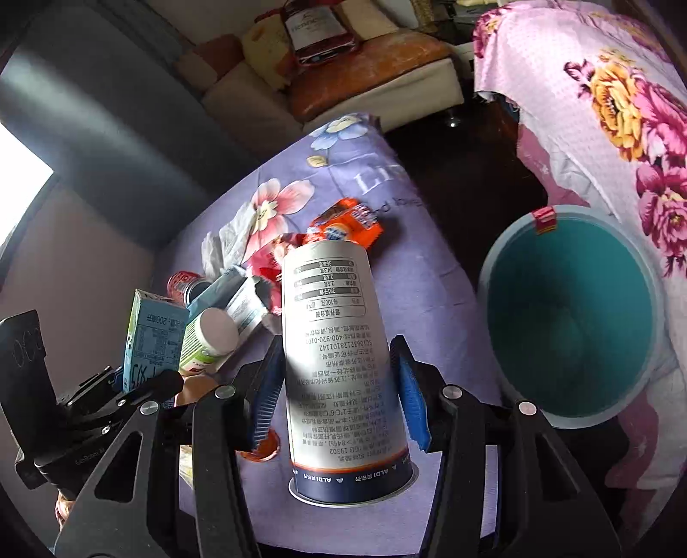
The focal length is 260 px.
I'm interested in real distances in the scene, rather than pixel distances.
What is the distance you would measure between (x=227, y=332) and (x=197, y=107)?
843mm

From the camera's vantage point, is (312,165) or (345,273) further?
(312,165)

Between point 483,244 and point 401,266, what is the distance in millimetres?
639

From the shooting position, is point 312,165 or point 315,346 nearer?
point 315,346

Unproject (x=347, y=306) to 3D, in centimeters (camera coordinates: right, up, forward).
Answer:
(0.3, -1.2, 10.2)

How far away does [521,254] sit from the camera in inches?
10.32

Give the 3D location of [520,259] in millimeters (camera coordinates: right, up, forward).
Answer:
(219, 21, 266)

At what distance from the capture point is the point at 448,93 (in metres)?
0.768

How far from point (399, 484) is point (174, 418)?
8.5 cm

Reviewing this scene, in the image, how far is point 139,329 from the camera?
0.132 m

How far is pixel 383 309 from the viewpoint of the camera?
0.222 metres

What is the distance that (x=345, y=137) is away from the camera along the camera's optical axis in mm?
368

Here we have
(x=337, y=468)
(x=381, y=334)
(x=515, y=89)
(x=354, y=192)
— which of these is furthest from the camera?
(x=515, y=89)

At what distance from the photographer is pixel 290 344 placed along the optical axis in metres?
0.103

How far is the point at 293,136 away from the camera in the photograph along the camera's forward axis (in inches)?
34.90

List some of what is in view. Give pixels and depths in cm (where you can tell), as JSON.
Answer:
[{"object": "teal trash bin", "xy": [571, 313]}, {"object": "white paper cup", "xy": [339, 369], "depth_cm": 9.2}, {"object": "orange wrapper", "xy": [348, 223], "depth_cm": 23.2}, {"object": "pink flowered cover", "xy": [601, 107]}]

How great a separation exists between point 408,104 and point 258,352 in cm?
96.3

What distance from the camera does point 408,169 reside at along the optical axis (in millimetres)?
980
